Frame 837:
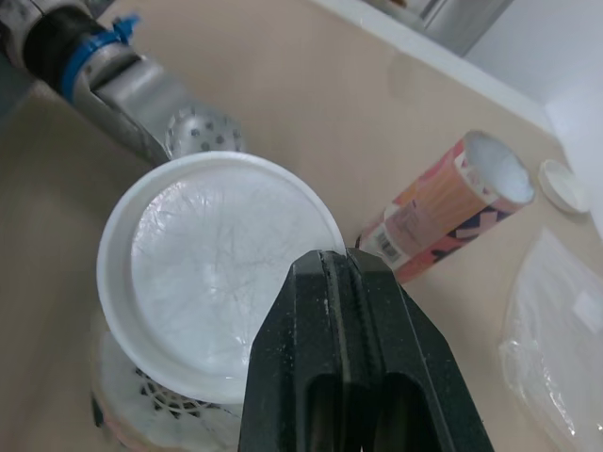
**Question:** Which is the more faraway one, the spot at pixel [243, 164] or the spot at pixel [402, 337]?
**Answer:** spot at pixel [243, 164]

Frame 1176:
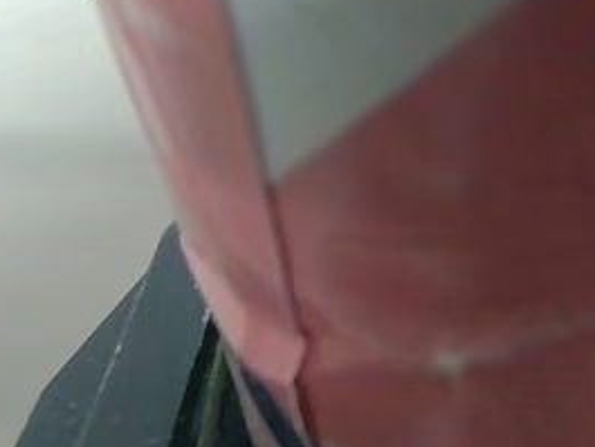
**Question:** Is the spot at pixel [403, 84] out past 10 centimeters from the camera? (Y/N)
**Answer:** N

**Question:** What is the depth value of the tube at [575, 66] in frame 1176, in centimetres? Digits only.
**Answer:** 4.1

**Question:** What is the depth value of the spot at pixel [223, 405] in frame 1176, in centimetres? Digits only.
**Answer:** 6.7

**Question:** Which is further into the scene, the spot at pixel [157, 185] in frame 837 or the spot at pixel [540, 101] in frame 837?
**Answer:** spot at pixel [540, 101] in frame 837

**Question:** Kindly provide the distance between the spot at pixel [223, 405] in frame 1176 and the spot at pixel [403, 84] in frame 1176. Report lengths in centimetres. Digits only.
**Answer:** 3.2

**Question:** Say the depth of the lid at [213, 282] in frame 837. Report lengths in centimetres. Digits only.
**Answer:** 11.0

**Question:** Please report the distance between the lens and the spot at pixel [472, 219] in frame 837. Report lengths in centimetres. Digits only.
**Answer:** 26.7

